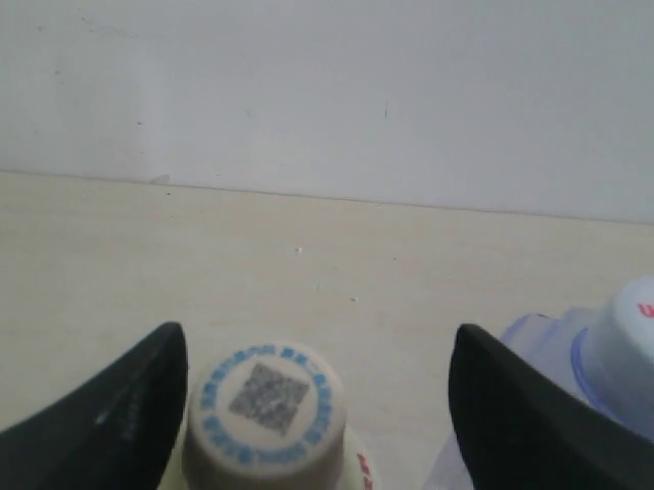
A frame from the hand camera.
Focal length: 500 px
Depth to the point at 221,262, please.
about 430 millimeters
Which of the point at 310,204 and the point at 604,31 is at the greater distance from the camera?
the point at 310,204
What is the distance between the camera and the point at 390,282?
about 430 millimeters
